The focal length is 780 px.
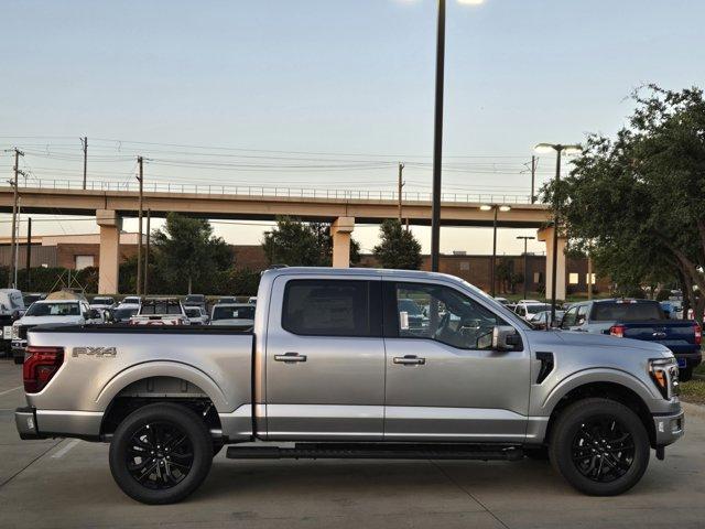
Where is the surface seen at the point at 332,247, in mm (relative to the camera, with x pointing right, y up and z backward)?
(-2014, 1688, -76938)

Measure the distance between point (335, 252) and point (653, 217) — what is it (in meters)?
55.1

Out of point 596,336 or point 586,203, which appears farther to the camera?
point 586,203

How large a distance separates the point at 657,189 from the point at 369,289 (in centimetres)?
1051

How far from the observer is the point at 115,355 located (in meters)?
6.57

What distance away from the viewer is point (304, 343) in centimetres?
665

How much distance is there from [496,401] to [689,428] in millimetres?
5411

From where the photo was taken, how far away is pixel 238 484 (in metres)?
7.43

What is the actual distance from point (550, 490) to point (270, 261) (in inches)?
2240

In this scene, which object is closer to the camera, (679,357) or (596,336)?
(596,336)

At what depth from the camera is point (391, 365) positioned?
6629 millimetres

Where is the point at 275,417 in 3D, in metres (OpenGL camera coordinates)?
(-0.65, -1.29, -6.60)

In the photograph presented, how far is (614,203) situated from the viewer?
1669cm

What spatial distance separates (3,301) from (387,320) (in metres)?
22.0

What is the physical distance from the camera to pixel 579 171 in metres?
19.1

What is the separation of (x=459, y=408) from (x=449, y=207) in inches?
2521

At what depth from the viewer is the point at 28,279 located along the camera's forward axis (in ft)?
241

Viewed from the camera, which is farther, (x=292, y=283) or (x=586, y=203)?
(x=586, y=203)

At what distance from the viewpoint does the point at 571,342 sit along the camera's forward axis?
695 centimetres

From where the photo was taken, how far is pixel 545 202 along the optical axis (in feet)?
67.2

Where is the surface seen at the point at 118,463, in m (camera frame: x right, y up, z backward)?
(-1.96, -1.66, -6.51)
